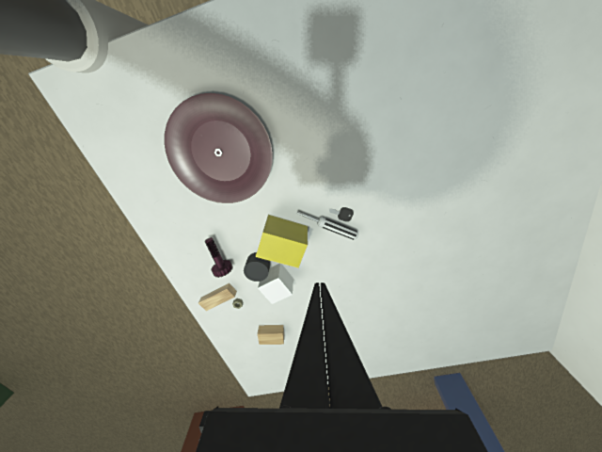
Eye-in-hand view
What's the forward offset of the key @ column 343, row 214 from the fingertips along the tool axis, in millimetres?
258 millimetres.
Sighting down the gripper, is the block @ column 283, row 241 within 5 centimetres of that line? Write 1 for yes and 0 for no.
0
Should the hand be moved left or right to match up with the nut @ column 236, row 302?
Left.
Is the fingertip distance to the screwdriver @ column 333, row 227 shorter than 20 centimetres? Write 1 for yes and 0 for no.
0
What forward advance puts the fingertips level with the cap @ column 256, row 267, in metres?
0.234 metres.
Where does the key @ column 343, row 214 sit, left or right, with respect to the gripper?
Right.
